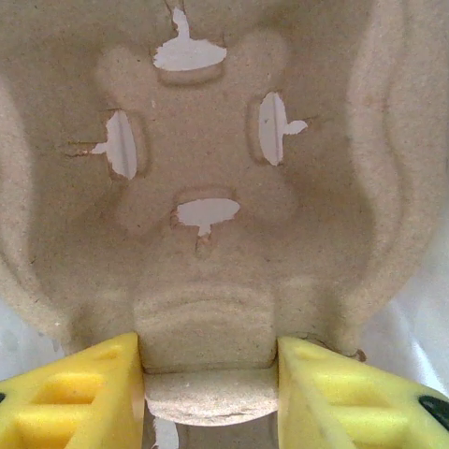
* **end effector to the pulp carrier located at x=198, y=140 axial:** 4.7 cm.
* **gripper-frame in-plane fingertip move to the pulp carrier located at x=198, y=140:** Left: 0.4 cm, up: 4.4 cm.
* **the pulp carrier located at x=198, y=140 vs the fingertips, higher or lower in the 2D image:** Higher.
